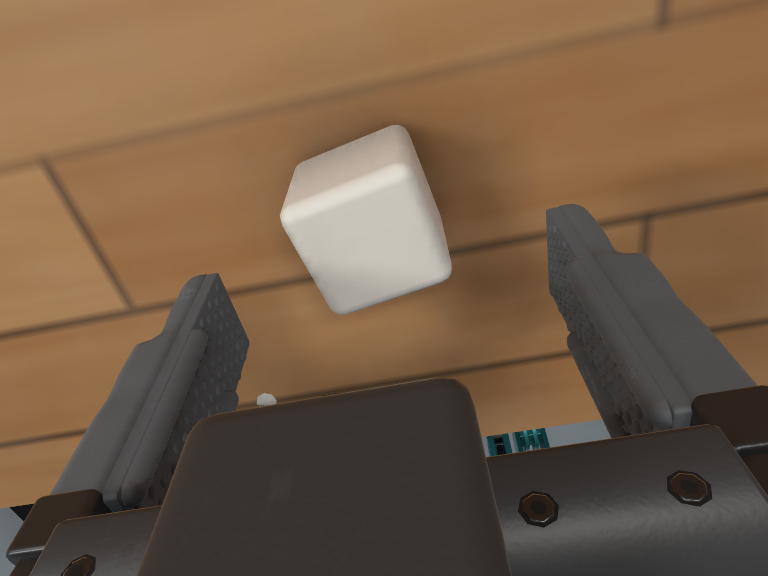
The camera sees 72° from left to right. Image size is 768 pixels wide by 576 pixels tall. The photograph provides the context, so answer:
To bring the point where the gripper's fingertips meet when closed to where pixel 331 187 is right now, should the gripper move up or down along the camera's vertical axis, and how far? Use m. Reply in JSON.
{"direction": "up", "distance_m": 0.028}

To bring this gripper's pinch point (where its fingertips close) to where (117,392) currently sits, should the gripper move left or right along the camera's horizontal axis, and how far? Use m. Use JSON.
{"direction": "left", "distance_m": 0.060}

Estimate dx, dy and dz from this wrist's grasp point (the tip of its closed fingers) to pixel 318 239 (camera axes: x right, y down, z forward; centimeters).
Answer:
(-2.1, -1.3, 0.6)

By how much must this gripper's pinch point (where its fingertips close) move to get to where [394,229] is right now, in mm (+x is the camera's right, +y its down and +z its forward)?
(2, -16, 5)

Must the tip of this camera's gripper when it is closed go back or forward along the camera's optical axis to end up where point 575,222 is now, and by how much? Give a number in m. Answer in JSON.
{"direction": "back", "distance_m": 0.023}

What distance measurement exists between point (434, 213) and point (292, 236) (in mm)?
48

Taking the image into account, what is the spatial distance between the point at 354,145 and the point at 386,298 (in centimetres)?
5.4

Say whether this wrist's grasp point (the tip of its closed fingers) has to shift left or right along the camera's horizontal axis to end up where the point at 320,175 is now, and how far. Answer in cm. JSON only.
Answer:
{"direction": "left", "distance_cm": 2.2}

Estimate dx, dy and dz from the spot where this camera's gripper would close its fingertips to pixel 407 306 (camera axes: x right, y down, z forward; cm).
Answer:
(1.0, 1.1, 7.7)

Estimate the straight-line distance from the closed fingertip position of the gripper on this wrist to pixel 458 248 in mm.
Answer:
70

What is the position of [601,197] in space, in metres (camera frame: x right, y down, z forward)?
(0.085, -0.036, 0.207)

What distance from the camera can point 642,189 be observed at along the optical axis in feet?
0.674

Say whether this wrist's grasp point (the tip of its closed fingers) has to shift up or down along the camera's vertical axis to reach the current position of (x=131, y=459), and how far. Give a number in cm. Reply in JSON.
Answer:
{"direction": "down", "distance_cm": 3.5}

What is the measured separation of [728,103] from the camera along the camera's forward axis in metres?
0.187

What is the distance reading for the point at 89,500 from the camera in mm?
92

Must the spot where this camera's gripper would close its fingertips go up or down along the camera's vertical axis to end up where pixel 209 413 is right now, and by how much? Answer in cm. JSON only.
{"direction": "down", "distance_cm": 3.4}

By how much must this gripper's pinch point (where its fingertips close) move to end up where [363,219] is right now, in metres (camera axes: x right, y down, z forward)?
(-0.007, -0.019, 0.003)

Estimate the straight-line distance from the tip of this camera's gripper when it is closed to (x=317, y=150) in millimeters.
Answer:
66

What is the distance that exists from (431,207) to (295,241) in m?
0.046

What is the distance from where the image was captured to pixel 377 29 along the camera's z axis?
0.565ft
